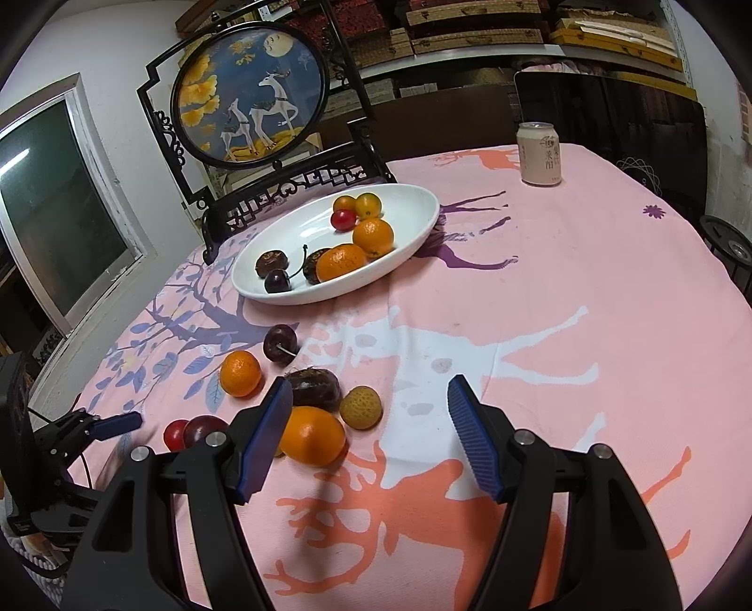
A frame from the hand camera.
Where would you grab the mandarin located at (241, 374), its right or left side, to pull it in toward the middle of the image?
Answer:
Right.
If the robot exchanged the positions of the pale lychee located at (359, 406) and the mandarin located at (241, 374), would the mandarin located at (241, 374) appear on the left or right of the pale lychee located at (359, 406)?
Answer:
Right.
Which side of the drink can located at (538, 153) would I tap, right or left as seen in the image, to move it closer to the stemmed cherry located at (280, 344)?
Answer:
Right.
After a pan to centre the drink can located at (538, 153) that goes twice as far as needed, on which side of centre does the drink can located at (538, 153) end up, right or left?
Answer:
Left.
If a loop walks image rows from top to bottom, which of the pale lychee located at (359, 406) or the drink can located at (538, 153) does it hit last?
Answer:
The pale lychee.
